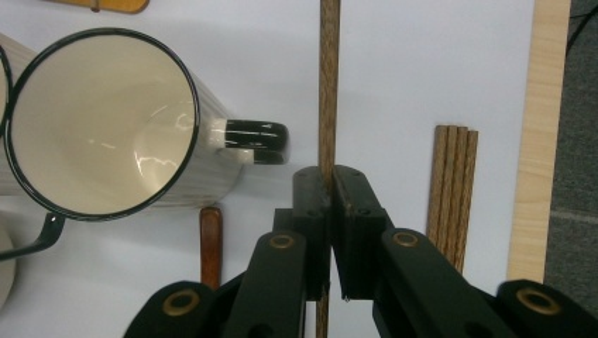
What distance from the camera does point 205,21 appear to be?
23.8 centimetres

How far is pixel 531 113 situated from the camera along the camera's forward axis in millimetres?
235

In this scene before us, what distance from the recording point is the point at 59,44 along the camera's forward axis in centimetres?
13.7

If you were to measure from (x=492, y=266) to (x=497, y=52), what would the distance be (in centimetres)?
15.4

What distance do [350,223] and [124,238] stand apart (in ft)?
0.69

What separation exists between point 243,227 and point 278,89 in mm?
105

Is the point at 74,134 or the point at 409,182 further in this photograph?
the point at 409,182

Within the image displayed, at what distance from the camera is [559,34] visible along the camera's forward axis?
0.784 ft

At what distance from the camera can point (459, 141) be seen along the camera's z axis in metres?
0.21

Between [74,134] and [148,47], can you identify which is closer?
[148,47]

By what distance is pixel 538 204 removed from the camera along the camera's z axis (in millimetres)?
231

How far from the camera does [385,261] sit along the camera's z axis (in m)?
0.07

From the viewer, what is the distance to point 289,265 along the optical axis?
63 millimetres

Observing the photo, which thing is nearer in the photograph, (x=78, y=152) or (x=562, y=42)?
(x=78, y=152)

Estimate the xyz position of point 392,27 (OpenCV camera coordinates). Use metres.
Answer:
(0.070, -0.106, 0.229)

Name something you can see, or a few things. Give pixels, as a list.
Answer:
- single wooden chopstick (327, 85)

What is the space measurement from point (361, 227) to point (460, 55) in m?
0.21

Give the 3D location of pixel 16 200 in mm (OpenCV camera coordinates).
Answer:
(-217, 24, 233)
